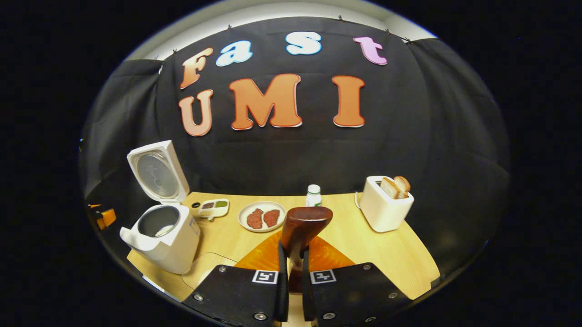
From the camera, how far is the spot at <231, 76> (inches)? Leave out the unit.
23.8

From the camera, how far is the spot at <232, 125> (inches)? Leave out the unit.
28.1

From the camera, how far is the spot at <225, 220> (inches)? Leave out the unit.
22.2

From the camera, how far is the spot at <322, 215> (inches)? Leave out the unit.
3.5

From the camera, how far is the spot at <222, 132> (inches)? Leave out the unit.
28.9

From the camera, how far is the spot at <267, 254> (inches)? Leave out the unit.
3.7

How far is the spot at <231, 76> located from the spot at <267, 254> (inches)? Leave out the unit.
34.3

